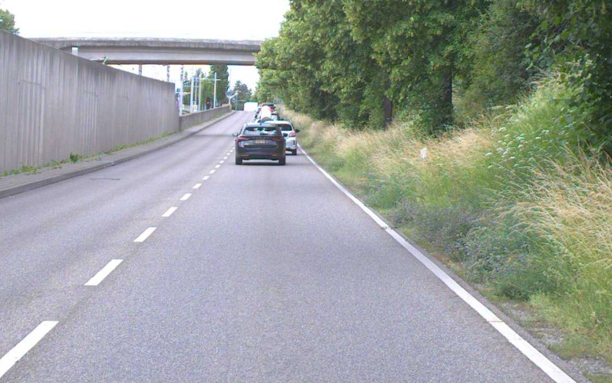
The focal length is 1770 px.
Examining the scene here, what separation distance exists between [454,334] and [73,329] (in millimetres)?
2815

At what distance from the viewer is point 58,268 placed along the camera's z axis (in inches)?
715

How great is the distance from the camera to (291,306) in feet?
48.8

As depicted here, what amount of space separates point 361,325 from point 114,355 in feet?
8.10

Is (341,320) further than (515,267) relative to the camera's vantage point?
No

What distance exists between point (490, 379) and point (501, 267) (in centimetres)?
639

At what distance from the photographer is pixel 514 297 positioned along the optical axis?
15.6 metres

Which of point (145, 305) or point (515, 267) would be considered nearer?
point (145, 305)

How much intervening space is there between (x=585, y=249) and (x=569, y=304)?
2.54 ft

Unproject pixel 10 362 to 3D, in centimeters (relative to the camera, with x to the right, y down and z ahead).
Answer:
(-190, 109, 1133)

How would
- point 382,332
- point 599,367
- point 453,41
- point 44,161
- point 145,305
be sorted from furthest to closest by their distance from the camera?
point 44,161 > point 453,41 > point 145,305 > point 382,332 > point 599,367

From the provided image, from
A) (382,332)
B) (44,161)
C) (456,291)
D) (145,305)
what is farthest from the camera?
(44,161)

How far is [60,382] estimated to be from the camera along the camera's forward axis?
410 inches

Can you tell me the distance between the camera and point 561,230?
14265 mm

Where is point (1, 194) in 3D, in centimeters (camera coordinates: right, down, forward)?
(-555, 6, 3209)

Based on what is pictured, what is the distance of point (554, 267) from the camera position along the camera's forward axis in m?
15.9

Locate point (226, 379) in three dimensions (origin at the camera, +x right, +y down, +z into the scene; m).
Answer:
(-0.48, 1.12, 10.63)

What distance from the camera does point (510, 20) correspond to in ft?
114

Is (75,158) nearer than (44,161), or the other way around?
(44,161)

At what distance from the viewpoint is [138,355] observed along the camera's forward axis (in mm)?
11719

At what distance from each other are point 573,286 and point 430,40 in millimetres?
24689

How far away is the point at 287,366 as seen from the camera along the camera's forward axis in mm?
11268

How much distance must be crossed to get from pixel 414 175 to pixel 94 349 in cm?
2041
